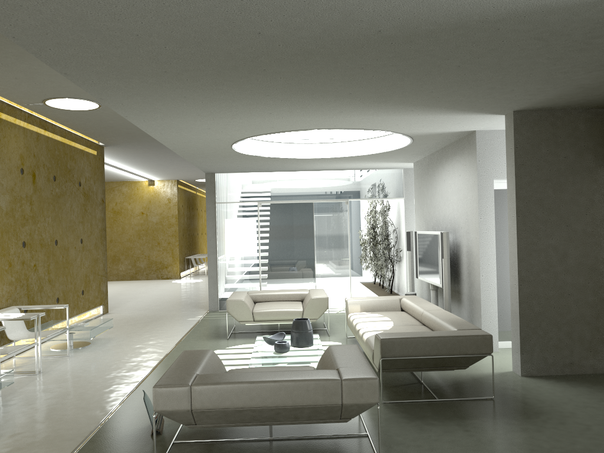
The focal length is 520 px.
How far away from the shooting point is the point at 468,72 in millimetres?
3937

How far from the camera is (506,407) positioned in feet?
14.5

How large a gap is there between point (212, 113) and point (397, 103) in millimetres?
1762

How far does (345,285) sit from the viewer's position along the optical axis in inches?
404

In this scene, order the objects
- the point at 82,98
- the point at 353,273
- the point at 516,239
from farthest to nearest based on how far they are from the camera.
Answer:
1. the point at 353,273
2. the point at 82,98
3. the point at 516,239

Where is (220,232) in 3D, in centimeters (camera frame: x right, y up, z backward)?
(-160, -11, -1023)

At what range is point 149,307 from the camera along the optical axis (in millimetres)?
11025

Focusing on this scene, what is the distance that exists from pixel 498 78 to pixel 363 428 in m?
2.93

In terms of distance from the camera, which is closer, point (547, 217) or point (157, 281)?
point (547, 217)

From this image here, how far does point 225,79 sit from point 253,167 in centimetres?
555

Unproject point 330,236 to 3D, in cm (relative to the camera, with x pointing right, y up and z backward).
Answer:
(56, -20, -1026)

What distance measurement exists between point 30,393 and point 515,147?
547 centimetres

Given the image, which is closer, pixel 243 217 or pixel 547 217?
pixel 547 217

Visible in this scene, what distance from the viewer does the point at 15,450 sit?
12.6ft

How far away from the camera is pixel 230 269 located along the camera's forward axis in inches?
403

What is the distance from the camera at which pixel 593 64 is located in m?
3.82

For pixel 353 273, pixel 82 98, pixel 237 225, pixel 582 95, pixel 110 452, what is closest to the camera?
pixel 110 452

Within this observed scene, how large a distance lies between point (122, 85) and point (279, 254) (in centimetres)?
650

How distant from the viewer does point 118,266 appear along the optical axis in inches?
679

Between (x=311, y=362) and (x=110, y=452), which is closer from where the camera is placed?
(x=110, y=452)

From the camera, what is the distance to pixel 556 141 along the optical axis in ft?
17.5

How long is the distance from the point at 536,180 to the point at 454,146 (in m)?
1.99

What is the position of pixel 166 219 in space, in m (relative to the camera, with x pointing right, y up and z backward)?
(-4.48, 0.22, -17.30)
